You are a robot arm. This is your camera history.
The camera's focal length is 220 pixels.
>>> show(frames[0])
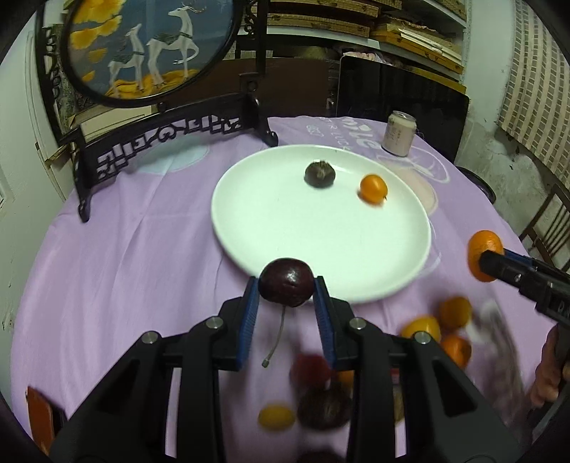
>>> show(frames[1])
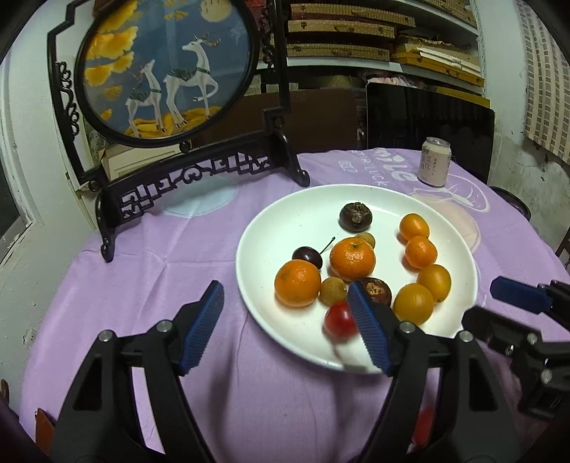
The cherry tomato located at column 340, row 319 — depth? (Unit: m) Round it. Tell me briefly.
Somewhere near 0.15 m.

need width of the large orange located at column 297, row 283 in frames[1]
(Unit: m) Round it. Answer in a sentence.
It measures about 0.04 m.

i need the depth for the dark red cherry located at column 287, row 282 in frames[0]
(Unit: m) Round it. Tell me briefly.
Somewhere near 0.11 m.

